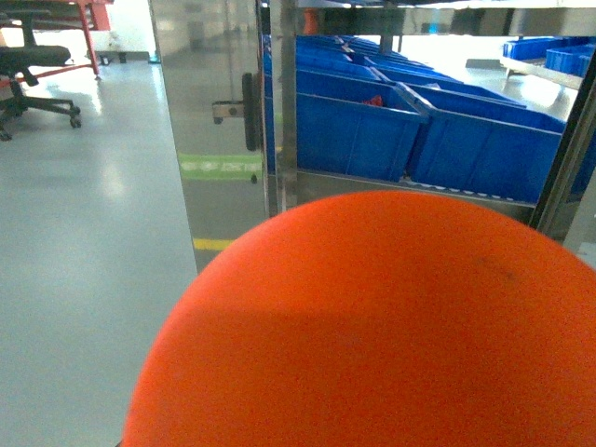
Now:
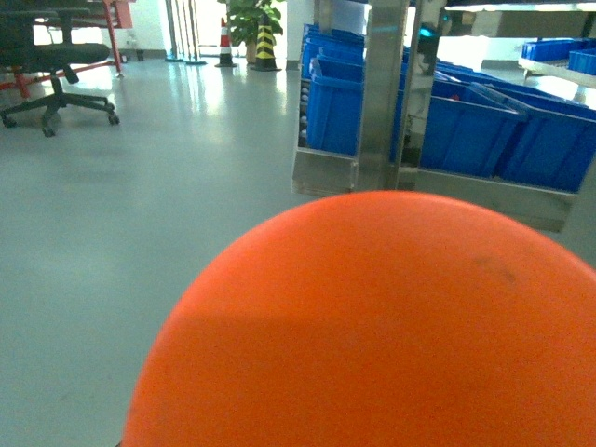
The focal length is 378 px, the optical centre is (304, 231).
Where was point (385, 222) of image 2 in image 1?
moved
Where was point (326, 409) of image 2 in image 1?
moved
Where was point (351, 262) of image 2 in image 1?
moved
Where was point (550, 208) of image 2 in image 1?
hidden
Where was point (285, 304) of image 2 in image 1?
moved
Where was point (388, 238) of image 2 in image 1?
moved
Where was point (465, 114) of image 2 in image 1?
[362, 115]
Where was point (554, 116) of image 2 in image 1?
[456, 118]
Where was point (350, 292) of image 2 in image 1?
moved
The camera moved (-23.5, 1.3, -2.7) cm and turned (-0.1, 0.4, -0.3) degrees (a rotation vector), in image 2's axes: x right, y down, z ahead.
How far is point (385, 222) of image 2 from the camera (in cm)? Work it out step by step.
Match in image 1: it moved, so can't triangulate
Depth: about 9.0 cm
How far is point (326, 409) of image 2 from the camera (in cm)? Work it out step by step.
Match in image 1: it moved, so can't triangulate
Depth: about 6.6 cm
